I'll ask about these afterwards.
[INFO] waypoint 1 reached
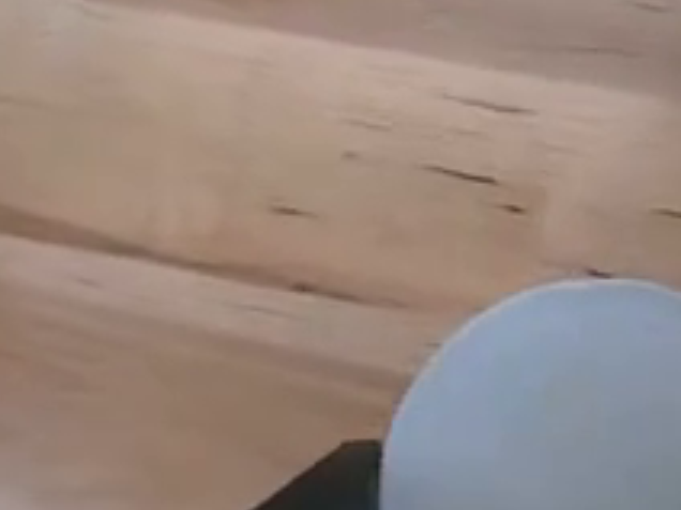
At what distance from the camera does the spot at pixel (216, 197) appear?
~19.1 cm
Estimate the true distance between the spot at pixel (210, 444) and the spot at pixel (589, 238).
~7.3 cm
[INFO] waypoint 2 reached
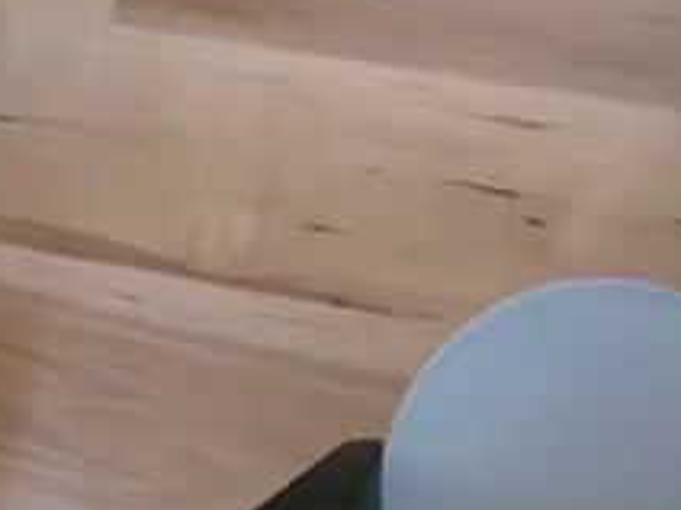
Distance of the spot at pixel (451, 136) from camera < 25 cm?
Yes
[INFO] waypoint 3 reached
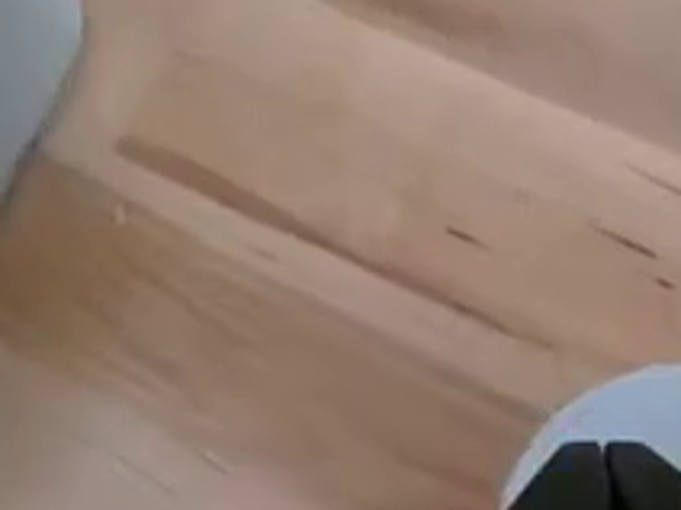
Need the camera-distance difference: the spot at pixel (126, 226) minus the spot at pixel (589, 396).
~4.9 cm
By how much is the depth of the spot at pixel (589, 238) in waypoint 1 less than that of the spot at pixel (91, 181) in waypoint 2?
3.6 cm
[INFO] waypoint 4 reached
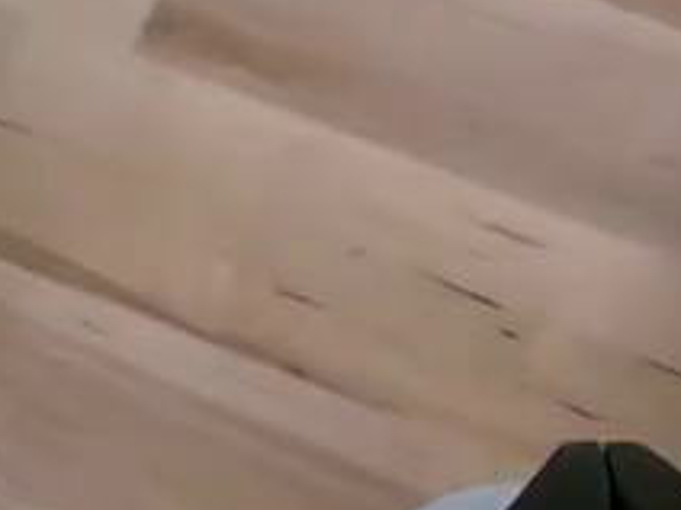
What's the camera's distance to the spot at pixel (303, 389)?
~19.1 cm
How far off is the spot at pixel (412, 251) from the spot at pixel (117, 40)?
~7.3 cm
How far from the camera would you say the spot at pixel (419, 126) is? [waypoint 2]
~19.3 cm
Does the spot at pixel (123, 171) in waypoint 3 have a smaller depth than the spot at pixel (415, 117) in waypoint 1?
No
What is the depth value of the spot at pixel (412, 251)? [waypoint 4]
~19.4 cm
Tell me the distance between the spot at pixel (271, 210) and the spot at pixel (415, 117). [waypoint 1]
~3.0 cm
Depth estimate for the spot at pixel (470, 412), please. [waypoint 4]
~18.4 cm
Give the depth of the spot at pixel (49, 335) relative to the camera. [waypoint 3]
~21.5 cm
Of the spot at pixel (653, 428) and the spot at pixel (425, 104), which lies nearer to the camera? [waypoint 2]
The spot at pixel (653, 428)
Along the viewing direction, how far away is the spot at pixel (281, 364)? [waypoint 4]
~19.3 cm
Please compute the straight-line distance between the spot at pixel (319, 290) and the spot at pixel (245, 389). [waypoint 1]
~2.1 cm
